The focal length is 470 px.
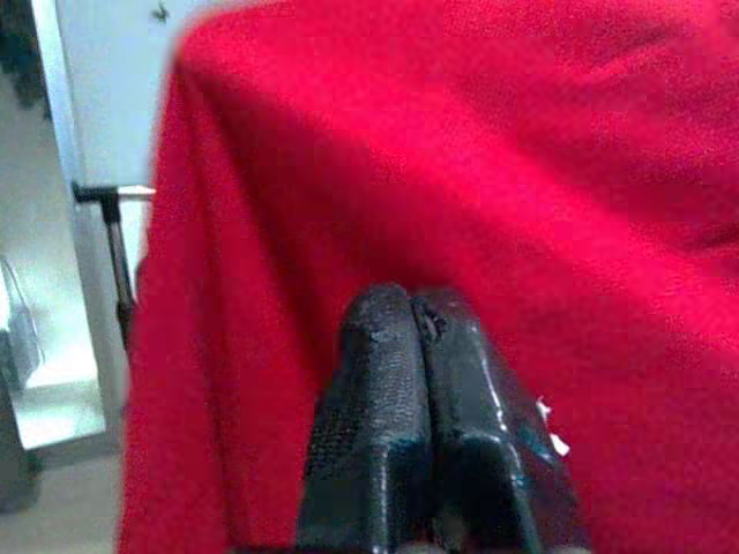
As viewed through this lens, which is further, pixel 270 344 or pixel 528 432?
pixel 270 344

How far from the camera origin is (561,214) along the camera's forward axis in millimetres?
93

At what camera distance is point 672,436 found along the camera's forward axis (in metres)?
0.079

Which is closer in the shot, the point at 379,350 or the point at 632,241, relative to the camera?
the point at 379,350

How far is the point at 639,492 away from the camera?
78 millimetres

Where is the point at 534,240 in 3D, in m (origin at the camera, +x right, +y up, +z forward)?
(0.030, 0.007, 0.089)

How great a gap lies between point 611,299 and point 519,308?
0.052 ft

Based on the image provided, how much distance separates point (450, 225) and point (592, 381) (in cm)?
3.9

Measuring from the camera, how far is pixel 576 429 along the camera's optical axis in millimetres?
83

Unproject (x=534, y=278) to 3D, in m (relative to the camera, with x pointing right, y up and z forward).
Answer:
(0.030, -0.001, 0.088)

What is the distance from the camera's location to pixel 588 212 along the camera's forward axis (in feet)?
0.313

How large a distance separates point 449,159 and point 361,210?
0.81 inches

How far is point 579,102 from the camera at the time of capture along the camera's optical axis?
97mm

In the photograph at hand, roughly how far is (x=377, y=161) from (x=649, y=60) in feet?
0.198

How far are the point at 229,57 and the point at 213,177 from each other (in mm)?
27

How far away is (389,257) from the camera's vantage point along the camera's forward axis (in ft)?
0.318

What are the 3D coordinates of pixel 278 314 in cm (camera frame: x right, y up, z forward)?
(-2.2, -0.9, 11.0)

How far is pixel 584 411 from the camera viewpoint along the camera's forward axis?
0.275ft

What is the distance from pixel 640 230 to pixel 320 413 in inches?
2.91

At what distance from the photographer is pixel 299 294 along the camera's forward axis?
10.9 cm

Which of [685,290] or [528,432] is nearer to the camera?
[528,432]
